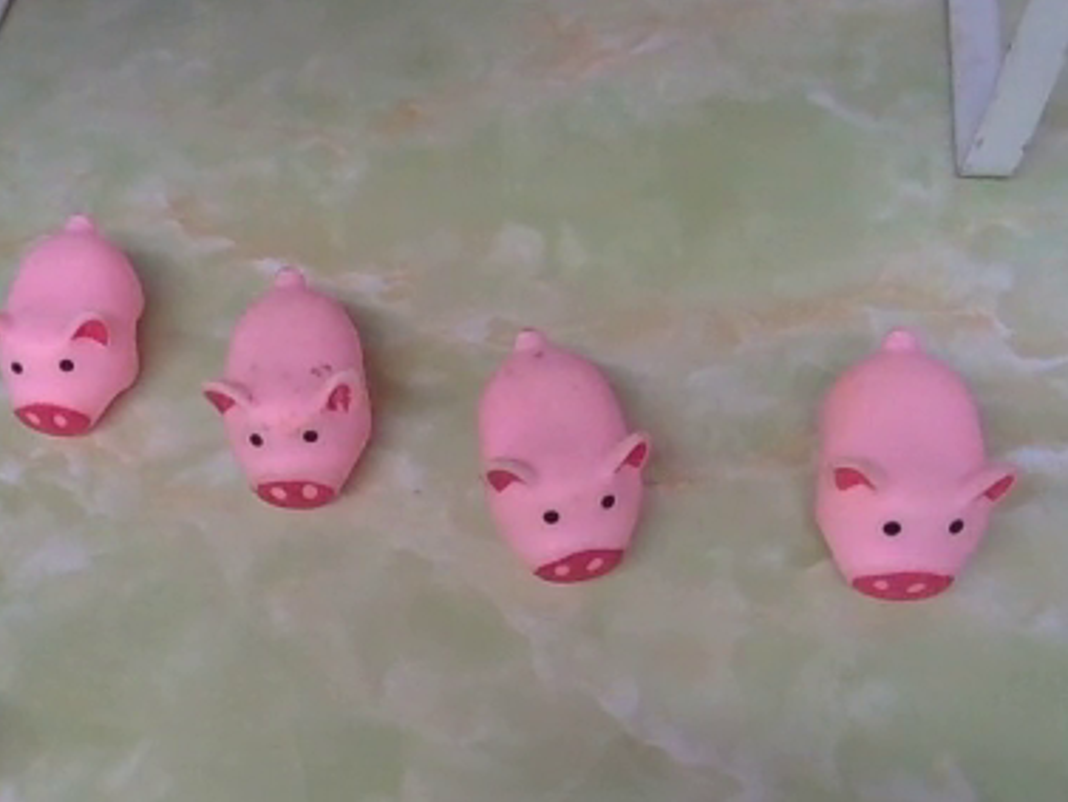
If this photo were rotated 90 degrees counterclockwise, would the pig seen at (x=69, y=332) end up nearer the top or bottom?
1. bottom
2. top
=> 1
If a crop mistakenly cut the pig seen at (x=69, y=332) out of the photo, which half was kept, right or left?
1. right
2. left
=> 1
